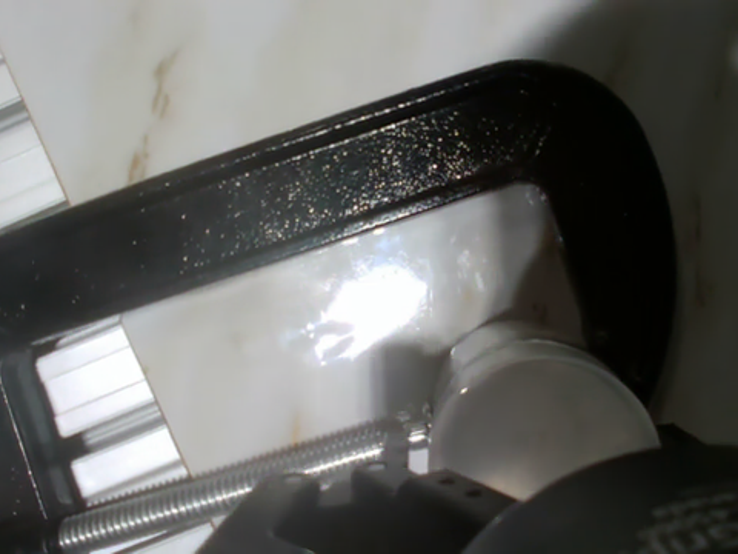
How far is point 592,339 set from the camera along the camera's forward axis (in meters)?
0.265

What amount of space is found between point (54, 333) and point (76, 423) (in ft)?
0.137

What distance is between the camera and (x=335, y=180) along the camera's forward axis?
26.5 centimetres

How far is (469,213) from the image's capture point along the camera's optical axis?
0.274 m

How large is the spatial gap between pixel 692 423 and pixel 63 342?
25.7 cm

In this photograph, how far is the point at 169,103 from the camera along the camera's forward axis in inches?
11.20

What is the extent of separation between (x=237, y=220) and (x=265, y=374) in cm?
6.4

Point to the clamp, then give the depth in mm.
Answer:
(309, 170), 266 mm

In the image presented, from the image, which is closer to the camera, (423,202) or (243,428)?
(423,202)

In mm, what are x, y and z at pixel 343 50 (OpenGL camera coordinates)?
(-10, 90, -277)

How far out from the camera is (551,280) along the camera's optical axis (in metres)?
0.272

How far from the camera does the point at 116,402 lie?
0.295 m

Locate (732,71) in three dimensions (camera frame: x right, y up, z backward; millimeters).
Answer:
(140, 79, -262)

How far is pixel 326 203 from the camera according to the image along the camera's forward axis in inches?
10.48

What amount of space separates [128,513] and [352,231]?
14.1cm

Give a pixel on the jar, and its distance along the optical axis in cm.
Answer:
(525,403), 20.4 cm

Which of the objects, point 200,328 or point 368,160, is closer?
point 368,160

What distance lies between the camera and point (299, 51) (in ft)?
0.913
